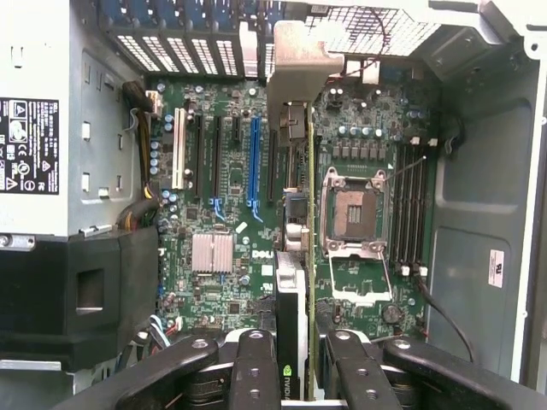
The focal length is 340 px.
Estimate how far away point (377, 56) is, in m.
0.34
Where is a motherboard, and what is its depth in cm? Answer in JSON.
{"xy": [232, 188], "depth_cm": 37.7}
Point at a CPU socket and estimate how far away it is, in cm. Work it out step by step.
Position in the image: (354, 201)
Edges: (352, 254), (356, 177)
Size in pixels = sqrt((356 - 352)^2 + (254 - 177)^2) = 77 px
Real size: about 8.7 cm
Distance from the camera = focal length * real size / size in pixels = 340 * 8.7 / 77 = 38.4 cm
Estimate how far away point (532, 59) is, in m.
0.23
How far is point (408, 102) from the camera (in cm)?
37.8
